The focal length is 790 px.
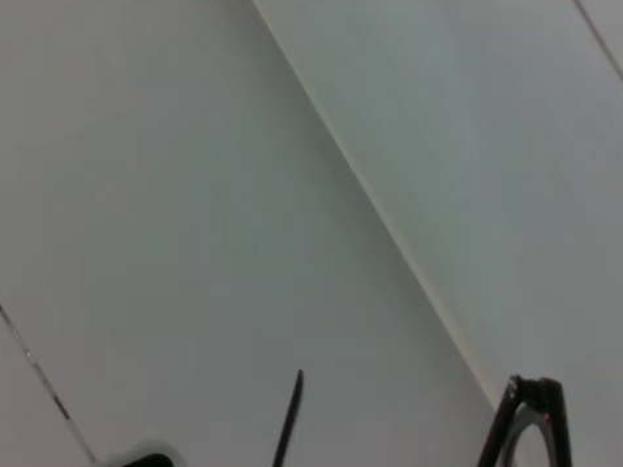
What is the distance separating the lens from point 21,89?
0.716 m

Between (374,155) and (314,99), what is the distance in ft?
0.296

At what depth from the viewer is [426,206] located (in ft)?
2.433

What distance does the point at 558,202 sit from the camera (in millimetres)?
585

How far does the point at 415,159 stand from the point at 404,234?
11.3cm

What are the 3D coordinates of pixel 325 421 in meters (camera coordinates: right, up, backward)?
(0.014, -0.187, -0.783)

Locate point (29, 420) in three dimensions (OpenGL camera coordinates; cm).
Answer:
(-24.7, -16.4, -69.4)

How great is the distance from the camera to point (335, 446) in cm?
78.4

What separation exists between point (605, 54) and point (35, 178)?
0.489m

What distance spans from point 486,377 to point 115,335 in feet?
1.253

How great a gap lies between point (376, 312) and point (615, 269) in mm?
287

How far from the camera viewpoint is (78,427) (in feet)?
2.315

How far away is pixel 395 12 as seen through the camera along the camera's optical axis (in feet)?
2.041

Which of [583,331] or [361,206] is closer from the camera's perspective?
[583,331]

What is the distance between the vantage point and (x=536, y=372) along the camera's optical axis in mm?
746

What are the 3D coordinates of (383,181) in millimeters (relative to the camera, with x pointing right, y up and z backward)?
(72, 51, -783)

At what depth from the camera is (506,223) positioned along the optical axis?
2.146 ft

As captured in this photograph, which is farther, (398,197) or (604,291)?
(398,197)

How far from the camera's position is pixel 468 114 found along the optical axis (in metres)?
0.614

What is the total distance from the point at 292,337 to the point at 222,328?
0.236 feet
